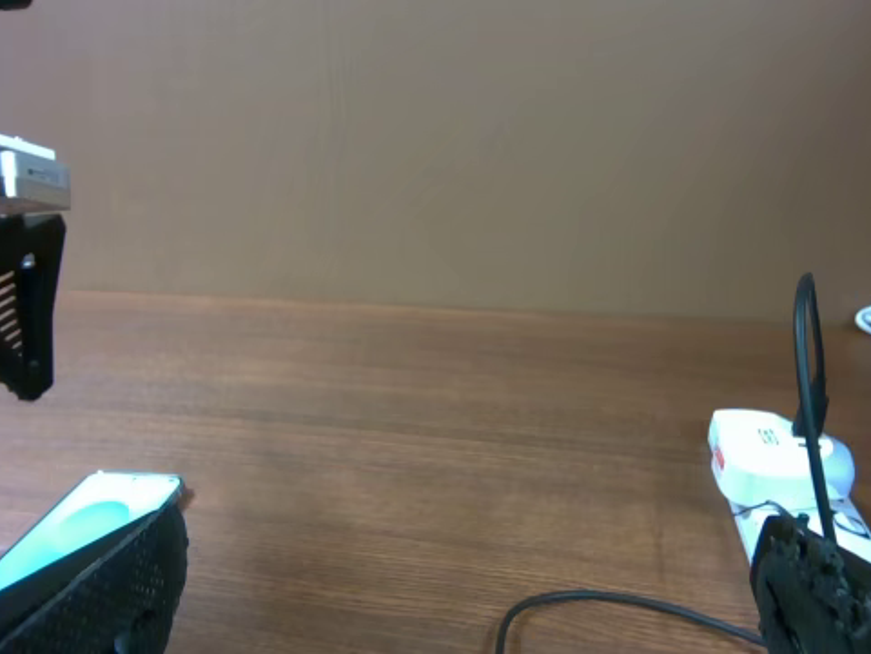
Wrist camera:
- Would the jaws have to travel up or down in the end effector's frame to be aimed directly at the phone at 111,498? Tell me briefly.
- The gripper should go down.
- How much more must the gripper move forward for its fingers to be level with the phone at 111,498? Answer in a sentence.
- Along where the gripper points, the separation between its tips and the phone at 111,498 is 21.5 centimetres.
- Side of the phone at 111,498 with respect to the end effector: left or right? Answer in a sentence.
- From the hand's current position, the phone at 111,498 is to the left.
